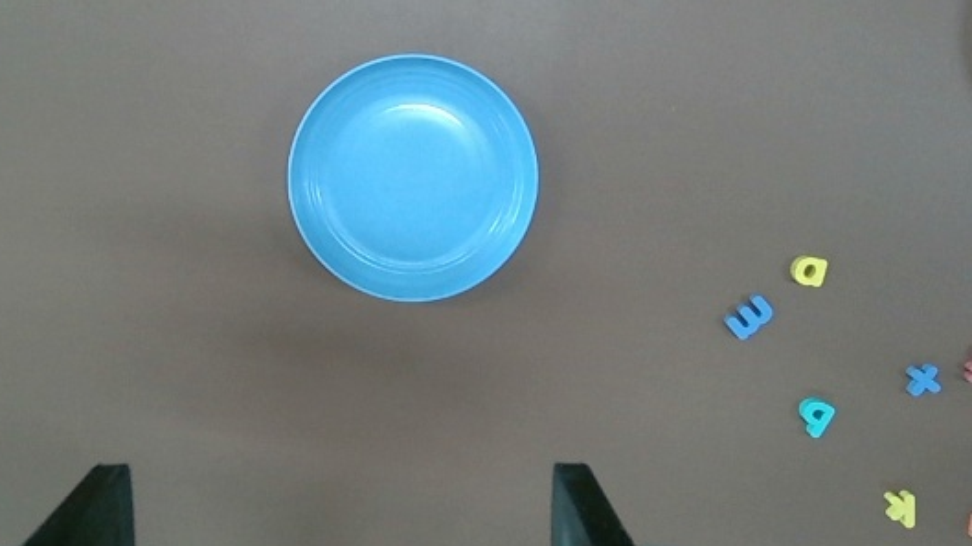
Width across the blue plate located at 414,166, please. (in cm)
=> 19.6 centimetres
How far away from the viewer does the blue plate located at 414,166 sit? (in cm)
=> 57.8 centimetres
